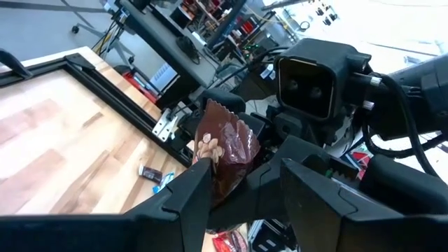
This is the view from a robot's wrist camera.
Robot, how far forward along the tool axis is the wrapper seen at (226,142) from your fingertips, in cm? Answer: 0.6 cm
